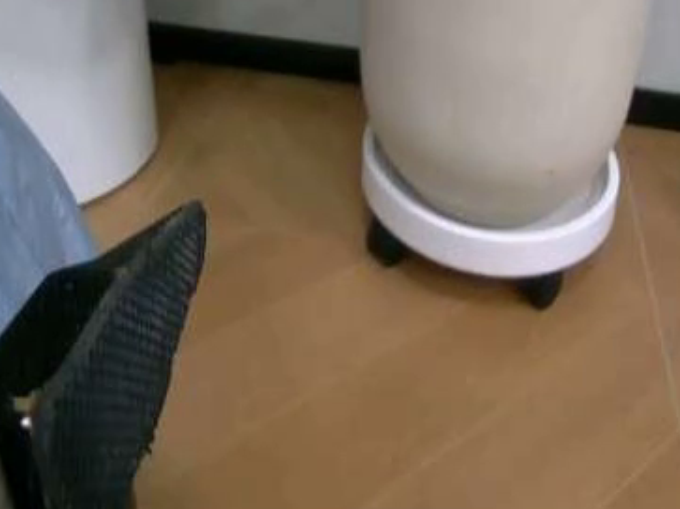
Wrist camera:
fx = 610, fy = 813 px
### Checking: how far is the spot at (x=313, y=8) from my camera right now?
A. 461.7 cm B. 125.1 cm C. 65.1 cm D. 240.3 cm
B. 125.1 cm

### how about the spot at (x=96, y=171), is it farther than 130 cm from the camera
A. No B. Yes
A. No

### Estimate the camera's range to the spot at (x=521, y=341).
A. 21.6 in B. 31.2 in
B. 31.2 in

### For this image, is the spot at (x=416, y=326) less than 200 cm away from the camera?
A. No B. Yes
B. Yes

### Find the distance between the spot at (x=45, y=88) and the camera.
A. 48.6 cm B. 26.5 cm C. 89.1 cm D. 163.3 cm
C. 89.1 cm

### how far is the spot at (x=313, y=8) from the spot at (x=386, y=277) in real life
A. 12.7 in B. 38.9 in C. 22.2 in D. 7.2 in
C. 22.2 in

